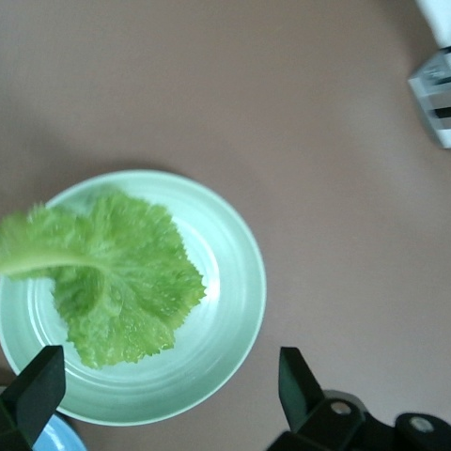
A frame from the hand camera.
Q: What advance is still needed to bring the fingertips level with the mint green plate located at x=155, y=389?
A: About 127 millimeters, forward only.
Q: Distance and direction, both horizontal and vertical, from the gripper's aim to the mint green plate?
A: Just 22 millimeters left and 81 millimeters down.
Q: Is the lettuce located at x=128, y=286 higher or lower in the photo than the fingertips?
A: In the photo, the lettuce located at x=128, y=286 appears higher than the fingertips.
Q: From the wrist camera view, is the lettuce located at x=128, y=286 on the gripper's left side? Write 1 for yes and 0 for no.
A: 1
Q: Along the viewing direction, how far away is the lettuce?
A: Roughly 268 millimeters from the viewpoint.
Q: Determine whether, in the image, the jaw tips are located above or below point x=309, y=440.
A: The jaw tips appear above point x=309, y=440 in the image.
